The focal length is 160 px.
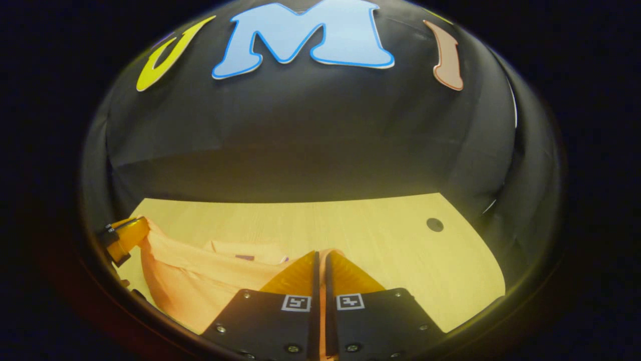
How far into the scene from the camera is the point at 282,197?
1.276 feet

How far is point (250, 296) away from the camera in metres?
0.059

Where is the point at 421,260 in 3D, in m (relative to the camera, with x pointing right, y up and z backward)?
(0.206, -0.177, -0.245)

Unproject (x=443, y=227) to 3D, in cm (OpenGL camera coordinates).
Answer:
(32.2, -12.8, -31.5)

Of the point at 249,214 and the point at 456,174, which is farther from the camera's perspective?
the point at 456,174

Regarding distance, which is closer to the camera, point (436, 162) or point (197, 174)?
point (197, 174)

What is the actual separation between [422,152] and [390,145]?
0.111 metres

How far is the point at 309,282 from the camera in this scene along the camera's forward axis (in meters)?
0.087

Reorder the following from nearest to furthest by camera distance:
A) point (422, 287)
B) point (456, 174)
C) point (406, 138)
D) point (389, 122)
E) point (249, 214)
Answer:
point (422, 287) → point (389, 122) → point (406, 138) → point (249, 214) → point (456, 174)

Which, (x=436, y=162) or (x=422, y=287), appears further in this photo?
(x=436, y=162)

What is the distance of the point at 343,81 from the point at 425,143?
26.4 centimetres

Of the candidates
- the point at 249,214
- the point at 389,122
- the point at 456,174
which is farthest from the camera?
the point at 456,174

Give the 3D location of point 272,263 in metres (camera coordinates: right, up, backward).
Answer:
(-0.085, -0.155, -0.237)

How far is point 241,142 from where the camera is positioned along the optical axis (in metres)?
0.287

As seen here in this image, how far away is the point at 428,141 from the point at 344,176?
0.248m

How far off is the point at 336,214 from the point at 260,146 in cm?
24.3

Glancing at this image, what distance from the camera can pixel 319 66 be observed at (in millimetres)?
211

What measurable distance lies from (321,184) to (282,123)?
0.587 ft

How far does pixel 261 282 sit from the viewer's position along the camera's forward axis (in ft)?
0.553

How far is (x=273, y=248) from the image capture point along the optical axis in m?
0.275

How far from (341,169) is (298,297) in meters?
0.317

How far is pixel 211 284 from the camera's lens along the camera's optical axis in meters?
0.158

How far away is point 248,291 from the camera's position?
6.2 centimetres
